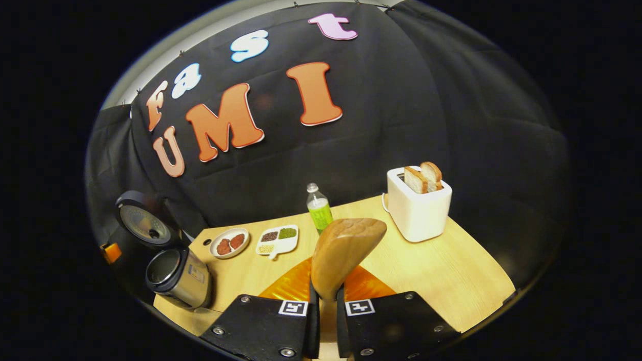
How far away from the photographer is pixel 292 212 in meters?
0.741

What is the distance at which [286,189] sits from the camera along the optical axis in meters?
0.695

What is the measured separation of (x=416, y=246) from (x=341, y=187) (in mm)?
414

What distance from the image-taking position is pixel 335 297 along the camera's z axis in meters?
0.083

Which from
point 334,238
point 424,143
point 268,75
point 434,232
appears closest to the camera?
point 334,238

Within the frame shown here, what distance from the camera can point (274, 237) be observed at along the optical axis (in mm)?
547

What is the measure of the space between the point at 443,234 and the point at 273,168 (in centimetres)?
66.2

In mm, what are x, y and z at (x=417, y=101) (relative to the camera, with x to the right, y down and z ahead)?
(408, -386, 535)

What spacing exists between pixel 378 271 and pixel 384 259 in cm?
4.1

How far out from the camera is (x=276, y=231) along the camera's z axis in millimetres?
582

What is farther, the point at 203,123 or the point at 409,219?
the point at 203,123

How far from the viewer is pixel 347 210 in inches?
24.70

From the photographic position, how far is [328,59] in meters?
0.483

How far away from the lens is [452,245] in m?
0.292

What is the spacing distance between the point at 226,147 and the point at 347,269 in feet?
2.336

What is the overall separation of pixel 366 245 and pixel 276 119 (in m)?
0.614

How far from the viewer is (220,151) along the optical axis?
62.1 centimetres

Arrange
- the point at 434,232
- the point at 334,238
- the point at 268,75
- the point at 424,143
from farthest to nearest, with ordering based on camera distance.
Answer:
the point at 424,143
the point at 268,75
the point at 434,232
the point at 334,238

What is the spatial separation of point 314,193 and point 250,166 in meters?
0.364

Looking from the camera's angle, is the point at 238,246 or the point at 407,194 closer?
the point at 407,194

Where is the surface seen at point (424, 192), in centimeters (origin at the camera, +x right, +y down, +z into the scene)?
(24.0, 3.1, 32.6)

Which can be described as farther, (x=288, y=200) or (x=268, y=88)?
(x=288, y=200)

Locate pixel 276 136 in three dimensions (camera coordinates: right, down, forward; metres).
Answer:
(-0.172, -0.193, 0.603)
